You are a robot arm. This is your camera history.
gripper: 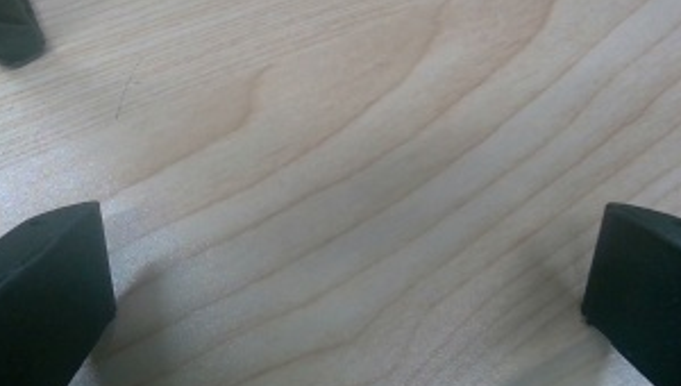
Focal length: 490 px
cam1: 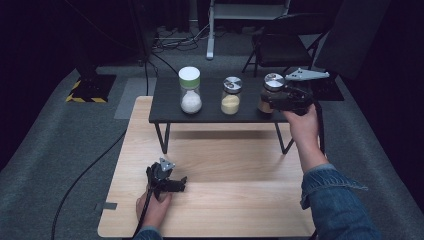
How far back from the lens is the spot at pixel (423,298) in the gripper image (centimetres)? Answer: Roughly 13.4 cm from the viewpoint.
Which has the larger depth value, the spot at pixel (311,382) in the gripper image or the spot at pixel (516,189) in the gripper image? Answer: Farther: the spot at pixel (516,189) in the gripper image
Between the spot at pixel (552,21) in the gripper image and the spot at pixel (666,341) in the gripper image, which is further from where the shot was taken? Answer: It would be the spot at pixel (552,21) in the gripper image.
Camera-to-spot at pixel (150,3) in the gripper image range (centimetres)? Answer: About 16.2 cm.
